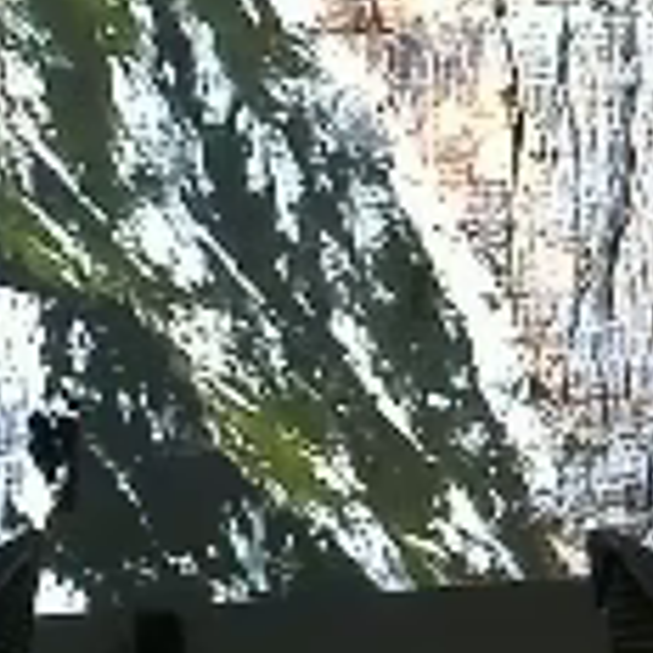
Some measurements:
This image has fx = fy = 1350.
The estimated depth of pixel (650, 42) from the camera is 39 centimeters.
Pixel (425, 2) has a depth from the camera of 37 centimeters.
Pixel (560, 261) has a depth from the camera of 38 centimeters.
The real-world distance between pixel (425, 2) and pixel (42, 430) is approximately 15 centimeters.
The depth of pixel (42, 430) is 34 centimeters.
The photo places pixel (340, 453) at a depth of 36 centimeters.
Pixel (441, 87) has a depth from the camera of 37 centimeters.
